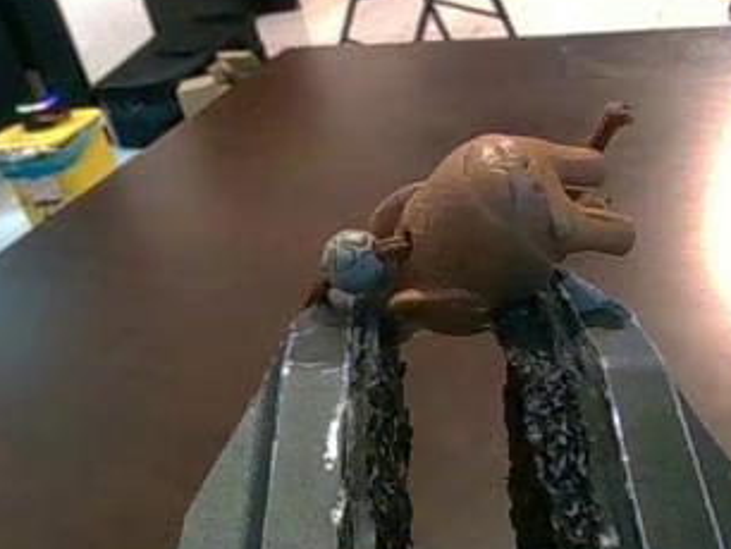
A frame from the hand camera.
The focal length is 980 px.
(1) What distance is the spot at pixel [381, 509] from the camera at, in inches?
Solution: 3.1 inches.
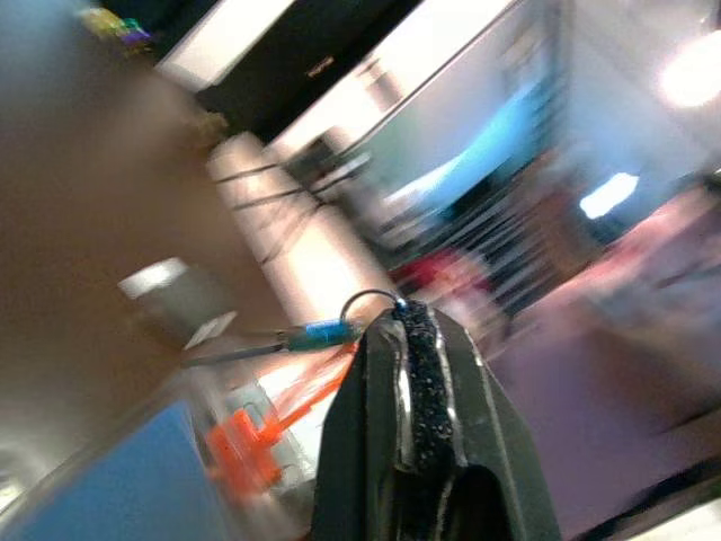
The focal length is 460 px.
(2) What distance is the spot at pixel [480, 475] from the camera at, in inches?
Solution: 2.6 inches.
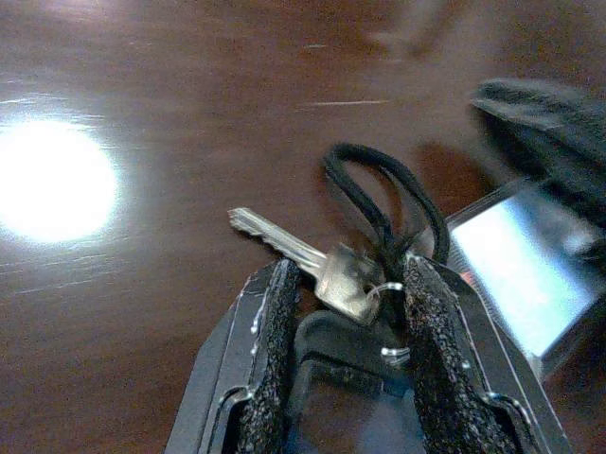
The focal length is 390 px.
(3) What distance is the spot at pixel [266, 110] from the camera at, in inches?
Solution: 5.1 inches.
